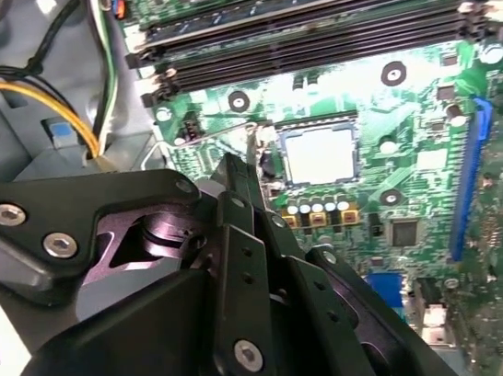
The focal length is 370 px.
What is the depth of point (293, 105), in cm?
19.0
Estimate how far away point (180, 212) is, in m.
0.111
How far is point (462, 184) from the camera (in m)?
0.194
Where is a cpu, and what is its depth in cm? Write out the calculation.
Location: (319, 154)
Endpoints: (284, 161), (355, 148)
Size in pixels = √((355 − 284)² + (161 − 148)²) = 72 px
True size ≈ 3.8 cm
Distance from the camera = focal length × true size / size in pixels = 370 × 3.8 / 72 = 19.5 cm
